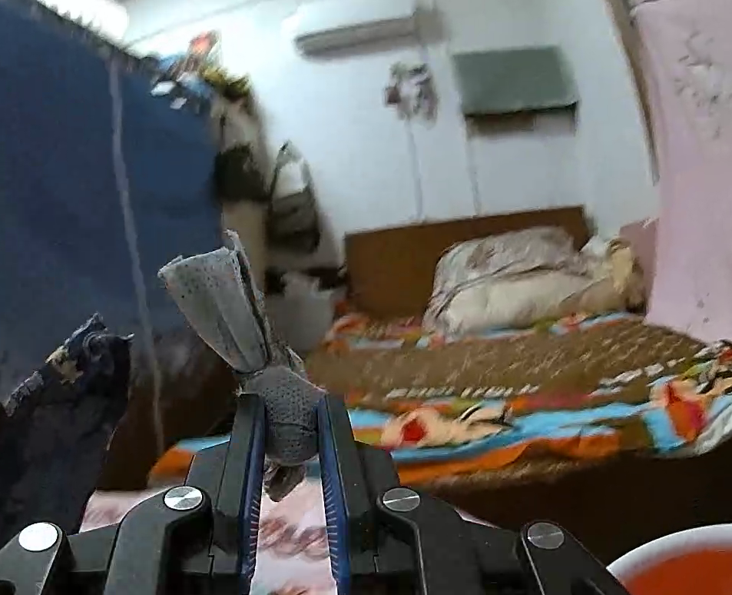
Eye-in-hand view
Input: nearer the camera? the surface at (524, 438) or the surface at (272, 397)
Output: The surface at (272, 397).
Input: i need the depth for the crumpled grey face mask at (235, 311)
Output: 12.2 centimeters.
Input: How far off is the surface at (327, 142) from whoever took this picture?
Output: 272.8 centimeters.
Input: I need to know which of the surface at (183, 547) and the surface at (683, 236) is farther from the camera.
Output: The surface at (683, 236).
Input: Quick one: depth of the surface at (119, 277)?
Output: 122.6 centimeters.
Input: Find the depth of the surface at (247, 391).
Output: 12.0 centimeters.
